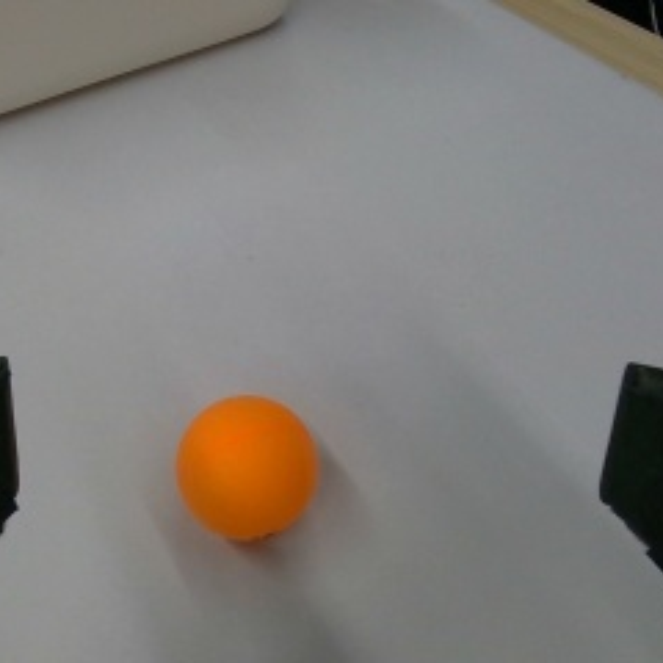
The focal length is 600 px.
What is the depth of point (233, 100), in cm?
30.8
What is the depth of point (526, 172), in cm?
26.9
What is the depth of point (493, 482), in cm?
18.4
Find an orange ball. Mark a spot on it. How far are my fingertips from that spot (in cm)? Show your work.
Where the fingertips would meet: at (295, 366), depth ≈ 11.2 cm
Orange ball: at (247, 459), depth ≈ 15.4 cm
Forward = object depth − fingertip depth = 15.4 − 11.2 = 4.2 cm
Right of the fingertips ≈ -0.9 cm
Down from the fingertips ≈ 2.7 cm
Distance = √(forward² + right² + down²) = √(4.2² + (-0.9)² + 2.7²) = 5.1 cm
